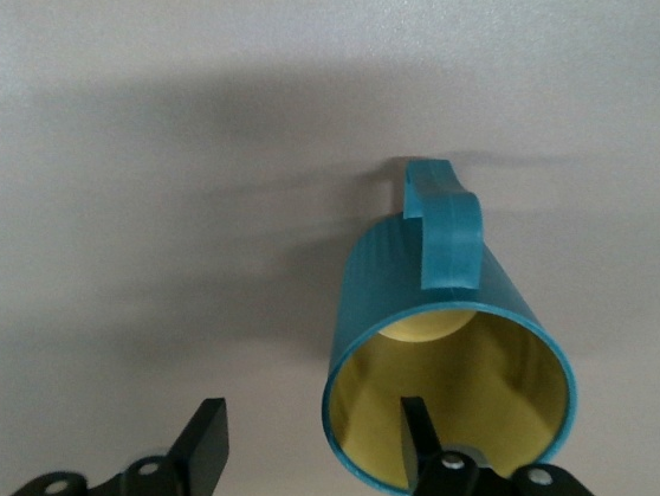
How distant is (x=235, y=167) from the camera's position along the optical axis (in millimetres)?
215

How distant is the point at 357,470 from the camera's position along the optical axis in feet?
0.533

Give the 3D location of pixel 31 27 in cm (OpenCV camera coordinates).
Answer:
(-12.7, -9.4, 19.8)

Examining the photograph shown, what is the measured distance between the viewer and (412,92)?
195mm

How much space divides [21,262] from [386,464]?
21.2cm

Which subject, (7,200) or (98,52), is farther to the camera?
(7,200)

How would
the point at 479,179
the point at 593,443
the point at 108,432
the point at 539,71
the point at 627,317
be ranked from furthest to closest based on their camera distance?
the point at 108,432, the point at 593,443, the point at 627,317, the point at 479,179, the point at 539,71

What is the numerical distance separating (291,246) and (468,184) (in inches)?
3.56

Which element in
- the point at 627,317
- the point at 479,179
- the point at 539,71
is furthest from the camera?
the point at 627,317

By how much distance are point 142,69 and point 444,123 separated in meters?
0.134

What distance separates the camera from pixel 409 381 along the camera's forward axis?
21.7 cm

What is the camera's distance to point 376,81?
19.5cm

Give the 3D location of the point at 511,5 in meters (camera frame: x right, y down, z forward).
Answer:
(0.072, -0.097, 0.179)

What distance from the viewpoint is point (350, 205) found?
0.716 feet

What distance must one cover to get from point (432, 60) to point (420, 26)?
0.047 ft

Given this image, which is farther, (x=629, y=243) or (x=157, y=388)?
(x=157, y=388)

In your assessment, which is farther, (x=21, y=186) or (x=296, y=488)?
(x=296, y=488)

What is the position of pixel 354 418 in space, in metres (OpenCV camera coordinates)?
(0.010, 0.068, 0.181)

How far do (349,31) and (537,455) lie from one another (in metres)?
0.175

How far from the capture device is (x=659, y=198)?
0.204 meters

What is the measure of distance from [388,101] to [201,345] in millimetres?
164

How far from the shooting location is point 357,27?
0.614ft

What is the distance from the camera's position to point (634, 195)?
20.5 cm
